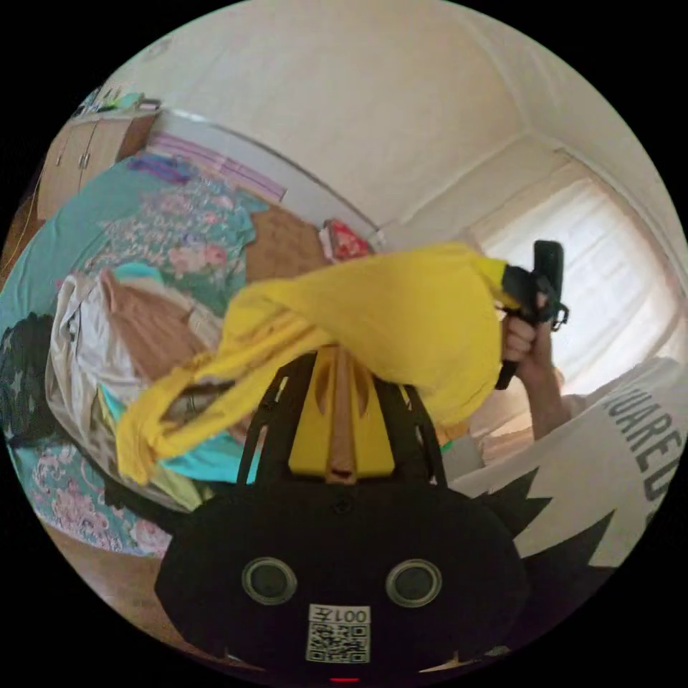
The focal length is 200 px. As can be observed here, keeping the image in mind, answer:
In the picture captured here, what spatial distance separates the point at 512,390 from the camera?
0.93m

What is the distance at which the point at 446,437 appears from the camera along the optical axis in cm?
91.8
